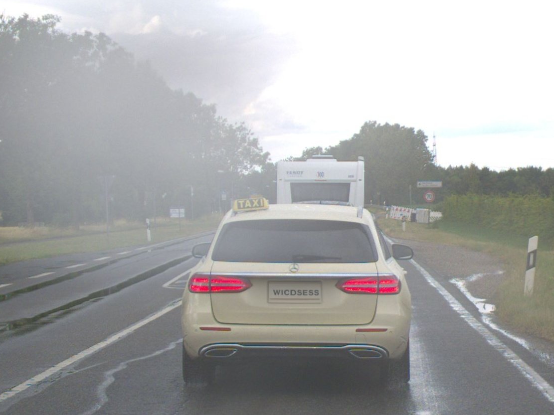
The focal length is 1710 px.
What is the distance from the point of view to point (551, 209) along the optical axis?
65527 millimetres

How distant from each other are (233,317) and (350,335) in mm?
884

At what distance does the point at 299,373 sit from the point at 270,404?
0.40 metres

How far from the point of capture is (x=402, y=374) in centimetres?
1263

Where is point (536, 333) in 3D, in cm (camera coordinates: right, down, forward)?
(291, 141, 1905)

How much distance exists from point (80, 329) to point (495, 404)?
28.8 feet

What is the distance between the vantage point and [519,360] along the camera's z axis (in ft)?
52.2

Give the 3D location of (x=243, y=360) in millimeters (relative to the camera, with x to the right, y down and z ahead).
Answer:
(-250, 1138, 12739)

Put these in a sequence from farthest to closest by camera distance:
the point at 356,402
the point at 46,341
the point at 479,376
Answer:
1. the point at 46,341
2. the point at 479,376
3. the point at 356,402

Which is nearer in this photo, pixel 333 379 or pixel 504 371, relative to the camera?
pixel 333 379

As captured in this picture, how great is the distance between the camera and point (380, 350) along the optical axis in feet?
41.6

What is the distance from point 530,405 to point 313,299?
5.89ft

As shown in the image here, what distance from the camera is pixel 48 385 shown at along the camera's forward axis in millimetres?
13928

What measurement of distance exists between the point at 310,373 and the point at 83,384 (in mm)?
2262

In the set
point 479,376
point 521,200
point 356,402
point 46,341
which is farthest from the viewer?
point 521,200

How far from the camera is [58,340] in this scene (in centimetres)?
1863

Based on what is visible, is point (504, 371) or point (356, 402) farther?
point (504, 371)

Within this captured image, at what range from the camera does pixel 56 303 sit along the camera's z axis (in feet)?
85.2

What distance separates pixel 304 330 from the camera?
12661mm

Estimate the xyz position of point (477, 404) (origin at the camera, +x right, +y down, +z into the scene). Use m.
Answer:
(1.46, 1.43, 12.36)

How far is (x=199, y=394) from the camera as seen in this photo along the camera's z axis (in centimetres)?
1328

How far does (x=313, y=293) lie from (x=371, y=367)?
708 millimetres
